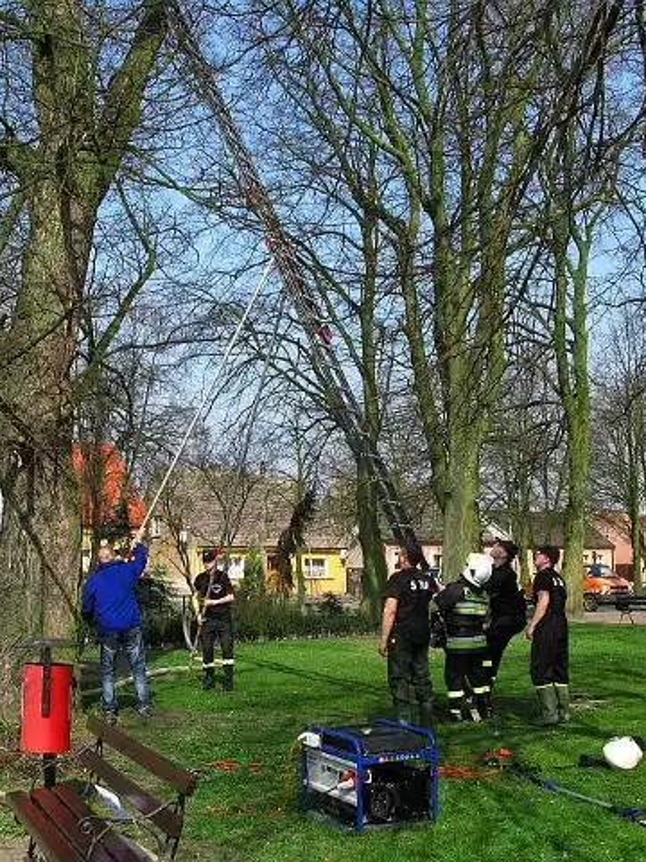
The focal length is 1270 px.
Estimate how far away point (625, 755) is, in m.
10.078
